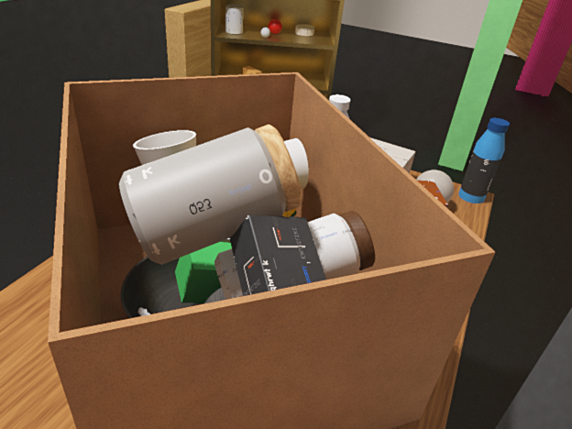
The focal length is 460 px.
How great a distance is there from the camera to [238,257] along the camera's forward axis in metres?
0.37

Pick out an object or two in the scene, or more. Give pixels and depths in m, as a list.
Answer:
- jar [209, 192]: 0.351 m
- bottle [484, 162]: 0.770 m

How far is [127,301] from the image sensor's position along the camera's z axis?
0.51m

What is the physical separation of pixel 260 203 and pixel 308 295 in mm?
100

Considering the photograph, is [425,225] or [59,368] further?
[425,225]

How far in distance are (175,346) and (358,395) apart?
189 millimetres

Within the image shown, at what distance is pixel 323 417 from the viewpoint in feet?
1.29

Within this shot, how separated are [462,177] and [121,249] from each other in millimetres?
2071

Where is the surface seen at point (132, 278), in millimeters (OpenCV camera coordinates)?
(-181, 75, 536)

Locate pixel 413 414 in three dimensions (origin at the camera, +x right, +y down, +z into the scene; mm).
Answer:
(126, 198, 455)

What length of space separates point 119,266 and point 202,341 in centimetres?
36.3

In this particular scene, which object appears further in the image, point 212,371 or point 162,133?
point 162,133

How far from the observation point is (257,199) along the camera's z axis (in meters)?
0.36

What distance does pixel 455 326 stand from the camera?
0.38 metres

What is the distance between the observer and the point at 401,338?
1.194ft

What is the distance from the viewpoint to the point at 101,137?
58.9 centimetres

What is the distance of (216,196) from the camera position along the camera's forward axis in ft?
1.16
